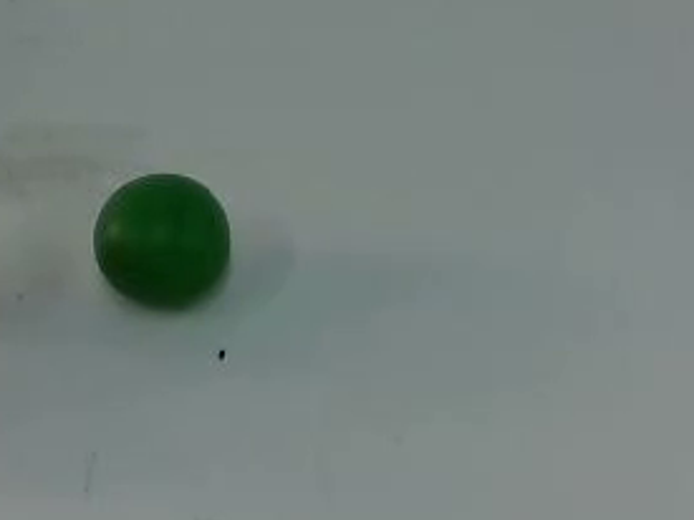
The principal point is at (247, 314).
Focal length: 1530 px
Q1. Determine the 3D coordinates of the ball in the camera frame, defined as x right, y down, z forward, and express them in inches.
A1. (-1.0, -0.9, 18.9)

